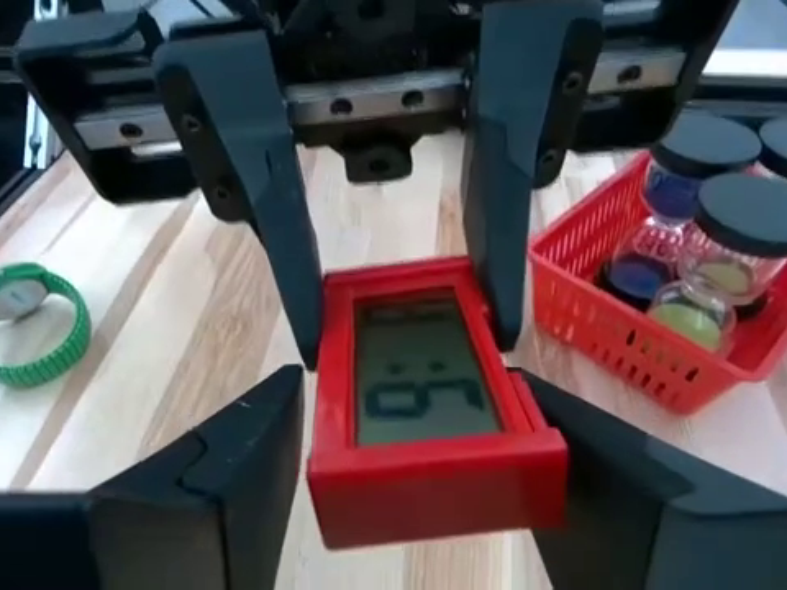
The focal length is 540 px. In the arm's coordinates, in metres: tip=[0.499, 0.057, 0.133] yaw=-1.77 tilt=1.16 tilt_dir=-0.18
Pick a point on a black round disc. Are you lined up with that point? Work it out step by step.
Black round disc: at (761, 215)
Going straight down, the gripper lands at: (402, 389)
Error right in the image ~ 0.148 m
Error up in the image ~ 0.105 m
Image right, in the arm's axes = (cos(yaw), sin(yaw)) = (cos(-1.77), sin(-1.77)) = (-0.198, -0.980)
Image up, in the arm's axes = (-sin(yaw), cos(yaw)) = (0.980, -0.198)
Move = error right * image right + error up * image up = 0.148 * (-0.198, -0.980) + 0.105 * (0.980, -0.198) = (0.074, -0.166) m
Goal = tip + move = (0.499, 0.057) + (0.074, -0.166) = (0.573, -0.109) m
Length of the move = sqrt(0.074**2 + (-0.166)**2) = 0.182 m
Lined up (within 0.02 m)? 0.182 >= 0.02, so no
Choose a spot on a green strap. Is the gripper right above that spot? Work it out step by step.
Green strap: at (25, 376)
Going straight down, the gripper lands at: (402, 389)
Error right in the image ~ -0.187 m
Error up in the image ~ 0.105 m
Image right, in the arm's axes = (cos(yaw), sin(yaw)) = (cos(-1.77), sin(-1.77)) = (-0.198, -0.980)
Image up, in the arm's axes = (-sin(yaw), cos(yaw)) = (0.980, -0.198)
Move = error right * image right + error up * image up = -0.187 * (-0.198, -0.980) + 0.105 * (0.980, -0.198) = (0.140, 0.162) m
Goal = tip + move = (0.499, 0.057) + (0.140, 0.162) = (0.639, 0.219) m
Length of the move = sqrt(0.140**2 + 0.162**2) = 0.214 m
Lined up (within 0.02 m)? 0.214 >= 0.02, so no
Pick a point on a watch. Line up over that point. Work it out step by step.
Watch: at (10, 294)
Going straight down, the gripper lands at: (402, 389)
Error right in the image ~ -0.209 m
Error up in the image ~ 0.153 m
Image right, in the arm's axes = (cos(yaw), sin(yaw)) = (cos(-1.77), sin(-1.77)) = (-0.198, -0.980)
Image up, in the arm's axes = (-sin(yaw), cos(yaw)) = (0.980, -0.198)
Move = error right * image right + error up * image up = -0.209 * (-0.198, -0.980) + 0.153 * (0.980, -0.198) = (0.191, 0.175) m
Goal = tip + move = (0.499, 0.057) + (0.191, 0.175) = (0.690, 0.232) m
Length of the move = sqrt(0.191**2 + 0.175**2) = 0.259 m
Lined up to begin with (within 0.02 m)? 0.259 >= 0.02, so no
